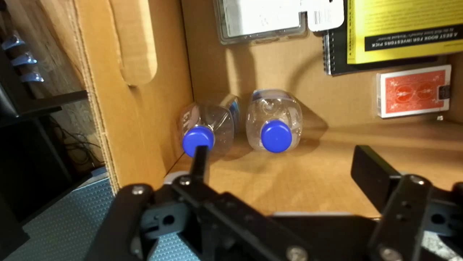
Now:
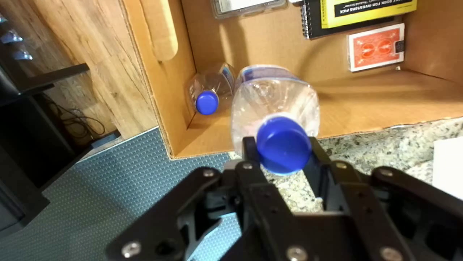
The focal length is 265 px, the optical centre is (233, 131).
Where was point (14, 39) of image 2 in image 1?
[29, 61]
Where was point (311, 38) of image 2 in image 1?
[333, 74]
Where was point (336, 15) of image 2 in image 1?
[366, 49]
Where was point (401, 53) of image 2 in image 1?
[446, 100]
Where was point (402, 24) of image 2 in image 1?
[448, 66]
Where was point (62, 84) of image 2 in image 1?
[69, 107]
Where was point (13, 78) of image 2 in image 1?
[13, 98]
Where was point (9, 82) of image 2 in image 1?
[9, 104]
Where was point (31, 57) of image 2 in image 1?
[42, 79]
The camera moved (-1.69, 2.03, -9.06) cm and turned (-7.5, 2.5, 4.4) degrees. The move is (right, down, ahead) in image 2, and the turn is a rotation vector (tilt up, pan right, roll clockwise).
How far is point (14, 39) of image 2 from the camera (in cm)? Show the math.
Match in image 1: (29, 61)
Lens distortion: small
With the camera's turn undone = (29, 61) rotated by (7.5, -2.5, -4.4) degrees = (-6, 37)
Disparity in x = -6 - 14 = -20 px
Pixels from centre = -6 - 233 = -239 px
Depth = (focal length × move right - pixels from centre × move ahead) / disparity = (265 × (-1.69) - (-239) × (-9.06)) / (-20) = (-447.85 - 2165.34) / (-20) = -2613.19 / (-20) = 130.7 cm
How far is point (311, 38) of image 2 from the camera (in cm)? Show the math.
Match in image 1: (333, 74)
Lens distortion: small
With the camera's turn undone = (333, 74) rotated by (7.5, -2.5, -4.4) degrees = (318, 30)
Disparity in y = 30 - 38 = -8 px, too small to triangulate
Depth ≈ 48.1 cm
